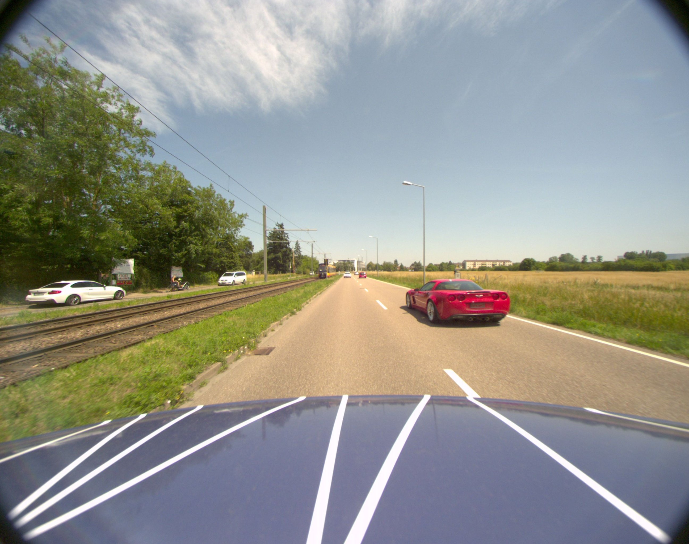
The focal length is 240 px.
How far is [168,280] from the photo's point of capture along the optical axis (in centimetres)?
2608

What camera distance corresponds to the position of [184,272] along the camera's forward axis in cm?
2855

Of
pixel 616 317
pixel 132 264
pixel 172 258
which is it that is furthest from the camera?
pixel 172 258

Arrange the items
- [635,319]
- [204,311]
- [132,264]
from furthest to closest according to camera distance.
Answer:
[132,264] > [204,311] > [635,319]

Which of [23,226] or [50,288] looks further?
[50,288]

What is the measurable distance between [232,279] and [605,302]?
34.1 metres

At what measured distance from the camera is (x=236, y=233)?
37697 millimetres

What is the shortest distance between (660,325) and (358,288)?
1879cm

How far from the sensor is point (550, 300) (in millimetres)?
8916

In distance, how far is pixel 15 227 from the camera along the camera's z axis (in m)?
13.7

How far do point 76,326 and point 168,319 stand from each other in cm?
263

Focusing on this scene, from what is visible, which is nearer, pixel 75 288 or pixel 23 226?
pixel 23 226

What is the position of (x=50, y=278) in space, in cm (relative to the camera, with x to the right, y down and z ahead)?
(-1917, 24, 1569)

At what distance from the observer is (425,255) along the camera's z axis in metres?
19.4

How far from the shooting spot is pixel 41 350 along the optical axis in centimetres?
566

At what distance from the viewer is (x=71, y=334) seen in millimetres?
7172

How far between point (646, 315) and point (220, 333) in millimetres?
10082

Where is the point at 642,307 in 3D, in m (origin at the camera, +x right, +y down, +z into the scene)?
(6.89, 0.77, 5.62)

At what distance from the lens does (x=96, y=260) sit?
17.1 meters

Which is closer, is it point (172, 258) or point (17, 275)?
point (17, 275)

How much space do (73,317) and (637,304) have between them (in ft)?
63.4

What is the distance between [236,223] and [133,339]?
33806mm

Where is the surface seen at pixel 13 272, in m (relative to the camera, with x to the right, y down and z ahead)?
(-19.49, -0.11, 14.19)
